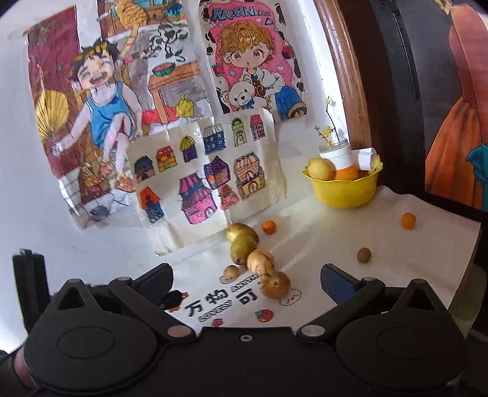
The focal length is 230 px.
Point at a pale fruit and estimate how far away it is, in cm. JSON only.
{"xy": [321, 168], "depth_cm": 48.7}
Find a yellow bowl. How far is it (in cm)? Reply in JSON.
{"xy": [336, 193], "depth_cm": 50.0}
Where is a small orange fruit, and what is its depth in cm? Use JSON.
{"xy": [268, 226], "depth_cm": 52.9}
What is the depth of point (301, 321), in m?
0.305
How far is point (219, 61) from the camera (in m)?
0.433
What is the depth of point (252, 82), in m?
0.485
